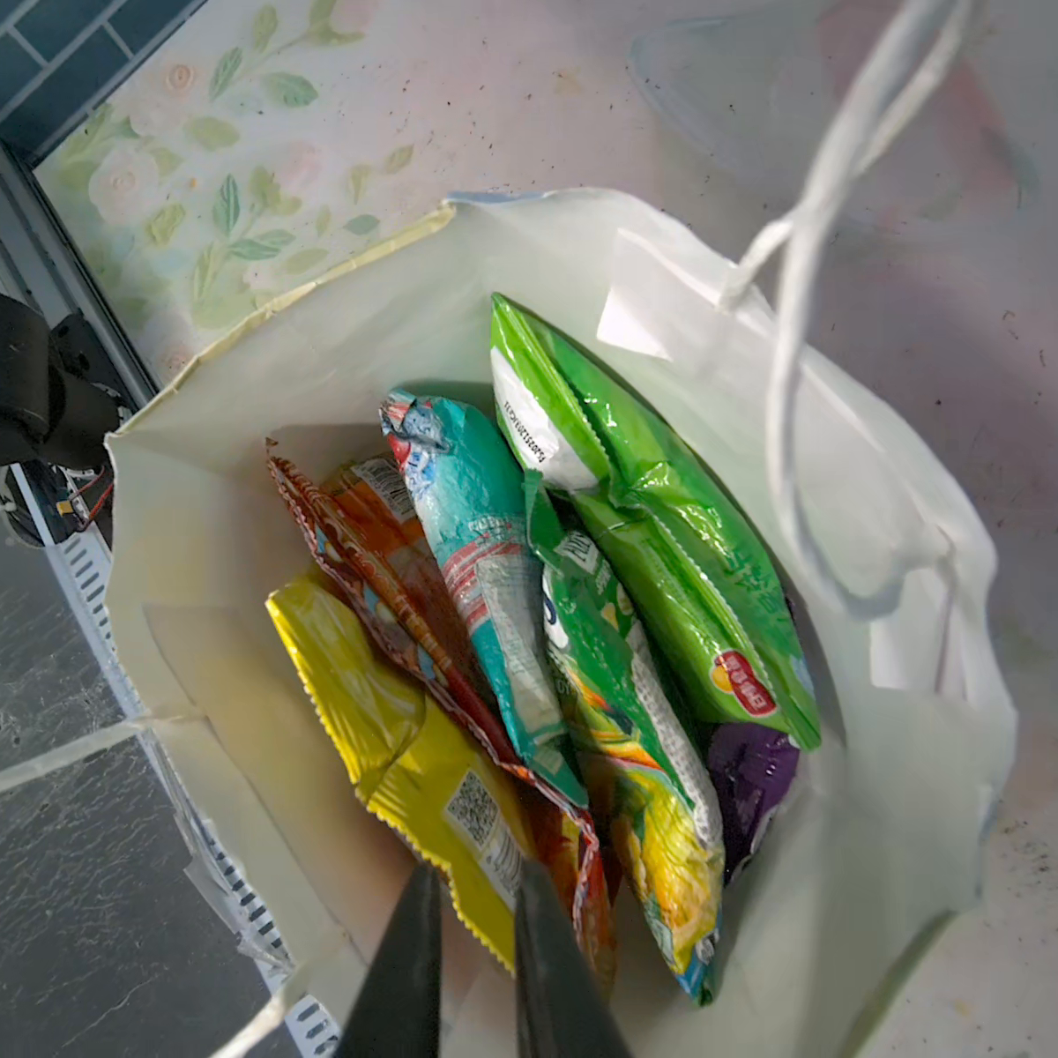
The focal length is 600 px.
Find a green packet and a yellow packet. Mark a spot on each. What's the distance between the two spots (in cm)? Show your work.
Green packet: pixel (680, 545), depth ≈ 20.0 cm
Yellow packet: pixel (428, 784), depth ≈ 16.4 cm
Offset across the image ≈ 10.3 cm
Depth offset = 20.0 - 16.4 = 3.6 cm
Total distance = sqrt(offset across the image^2 + depth offset^2) = sqrt(10.3^2 + 3.6^2) = 10.9 cm
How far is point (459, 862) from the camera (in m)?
0.16
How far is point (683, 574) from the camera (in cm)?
20.1
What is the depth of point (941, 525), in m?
0.12
